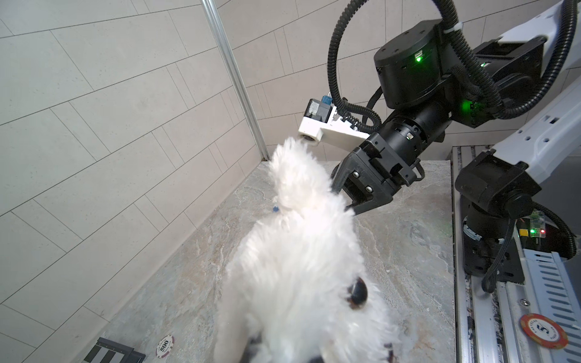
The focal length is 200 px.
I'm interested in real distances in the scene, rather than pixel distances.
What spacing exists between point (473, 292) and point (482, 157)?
0.693ft

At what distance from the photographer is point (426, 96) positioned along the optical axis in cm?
22.0

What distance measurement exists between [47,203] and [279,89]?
2.434 ft

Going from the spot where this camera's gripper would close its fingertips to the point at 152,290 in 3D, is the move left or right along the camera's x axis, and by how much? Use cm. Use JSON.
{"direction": "left", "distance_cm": 36.4}

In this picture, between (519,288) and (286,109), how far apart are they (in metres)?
0.777

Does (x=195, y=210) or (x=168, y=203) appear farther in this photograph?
(x=195, y=210)

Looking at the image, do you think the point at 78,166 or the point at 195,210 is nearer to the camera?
the point at 78,166

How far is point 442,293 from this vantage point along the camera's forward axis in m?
0.352

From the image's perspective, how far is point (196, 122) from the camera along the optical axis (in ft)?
2.416

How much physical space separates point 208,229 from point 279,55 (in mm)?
625

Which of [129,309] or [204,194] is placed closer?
[129,309]

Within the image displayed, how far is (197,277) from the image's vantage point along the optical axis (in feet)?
1.839

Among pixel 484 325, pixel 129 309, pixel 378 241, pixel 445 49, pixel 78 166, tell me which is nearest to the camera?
pixel 445 49

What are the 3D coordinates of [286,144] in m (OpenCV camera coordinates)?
(0.004, -0.029, 0.131)

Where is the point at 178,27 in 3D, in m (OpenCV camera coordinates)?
(-0.327, -0.501, 0.656)

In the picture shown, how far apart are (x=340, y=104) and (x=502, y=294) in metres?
0.389

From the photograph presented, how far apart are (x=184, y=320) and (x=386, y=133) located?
543 millimetres

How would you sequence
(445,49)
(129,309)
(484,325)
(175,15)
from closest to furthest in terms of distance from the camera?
(445,49), (484,325), (129,309), (175,15)

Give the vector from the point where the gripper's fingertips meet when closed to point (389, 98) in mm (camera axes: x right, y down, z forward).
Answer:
(127, -154, 141)

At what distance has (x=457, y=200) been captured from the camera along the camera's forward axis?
473 millimetres

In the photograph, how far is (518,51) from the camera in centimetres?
21.3

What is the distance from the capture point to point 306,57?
26.68 inches

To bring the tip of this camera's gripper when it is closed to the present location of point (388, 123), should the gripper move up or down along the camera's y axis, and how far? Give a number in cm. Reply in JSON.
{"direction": "up", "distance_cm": 12.9}

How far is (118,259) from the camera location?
0.577m

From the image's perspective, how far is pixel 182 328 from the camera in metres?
0.461

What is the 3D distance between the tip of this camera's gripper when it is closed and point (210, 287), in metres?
0.495

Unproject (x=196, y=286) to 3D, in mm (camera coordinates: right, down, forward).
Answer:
(-223, 231, 542)
